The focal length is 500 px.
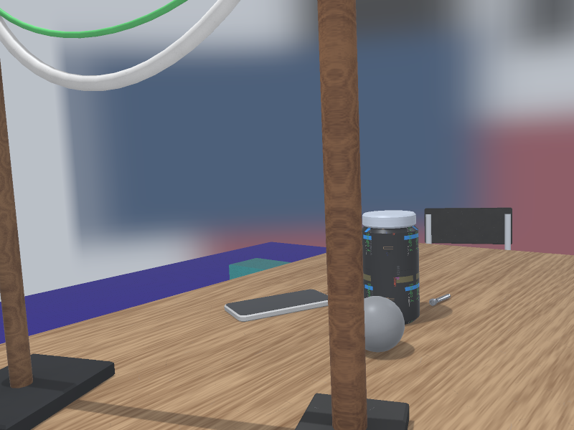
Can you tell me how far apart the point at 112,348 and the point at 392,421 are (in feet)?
1.115

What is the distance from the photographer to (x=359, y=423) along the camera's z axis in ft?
1.104

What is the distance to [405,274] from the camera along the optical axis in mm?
582

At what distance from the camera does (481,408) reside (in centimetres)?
39.2

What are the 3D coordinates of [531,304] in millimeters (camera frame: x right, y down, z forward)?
(318, 117, 650)

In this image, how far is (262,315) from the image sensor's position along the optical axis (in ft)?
2.098

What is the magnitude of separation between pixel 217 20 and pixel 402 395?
328 mm

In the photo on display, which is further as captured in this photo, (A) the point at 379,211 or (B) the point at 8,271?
(A) the point at 379,211

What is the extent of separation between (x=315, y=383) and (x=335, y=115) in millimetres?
254

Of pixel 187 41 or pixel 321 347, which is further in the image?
pixel 321 347

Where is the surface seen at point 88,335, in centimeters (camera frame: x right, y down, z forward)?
(-24.1, 14.6, 60.7)

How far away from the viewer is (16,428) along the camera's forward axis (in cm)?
37.5

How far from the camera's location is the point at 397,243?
22.68 inches

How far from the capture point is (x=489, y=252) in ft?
3.282

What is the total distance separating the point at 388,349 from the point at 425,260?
480 mm

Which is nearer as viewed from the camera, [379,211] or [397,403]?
[397,403]

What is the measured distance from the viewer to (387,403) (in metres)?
0.377
